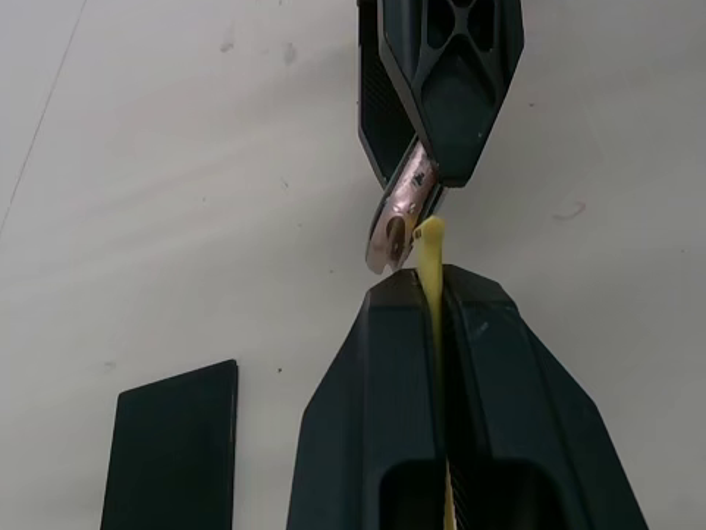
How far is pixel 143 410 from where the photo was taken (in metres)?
0.233

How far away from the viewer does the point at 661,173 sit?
0.613 ft

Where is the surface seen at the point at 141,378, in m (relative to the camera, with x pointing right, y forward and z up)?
(-0.086, 0.244, -0.046)

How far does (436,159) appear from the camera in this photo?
0.108 m

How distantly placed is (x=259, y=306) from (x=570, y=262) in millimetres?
120

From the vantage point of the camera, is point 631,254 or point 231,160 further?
point 231,160

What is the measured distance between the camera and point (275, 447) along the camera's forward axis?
0.203m

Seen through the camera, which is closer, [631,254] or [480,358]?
[480,358]

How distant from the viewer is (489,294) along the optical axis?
8.0cm

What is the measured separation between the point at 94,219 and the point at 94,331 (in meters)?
0.071

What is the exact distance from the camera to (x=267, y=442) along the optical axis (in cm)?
20.5

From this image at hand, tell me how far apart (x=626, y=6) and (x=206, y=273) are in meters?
0.212

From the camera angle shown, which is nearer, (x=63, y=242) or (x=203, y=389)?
(x=203, y=389)

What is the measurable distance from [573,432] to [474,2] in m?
0.083

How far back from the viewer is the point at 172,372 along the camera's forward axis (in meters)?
0.238

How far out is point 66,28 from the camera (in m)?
0.455

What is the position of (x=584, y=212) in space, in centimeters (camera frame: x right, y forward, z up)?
(7.9, 19.2, 1.8)

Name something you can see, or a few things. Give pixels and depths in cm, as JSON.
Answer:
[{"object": "case", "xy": [401, 209], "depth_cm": 11.5}, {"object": "yellow strap", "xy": [427, 248], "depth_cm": 9.0}]
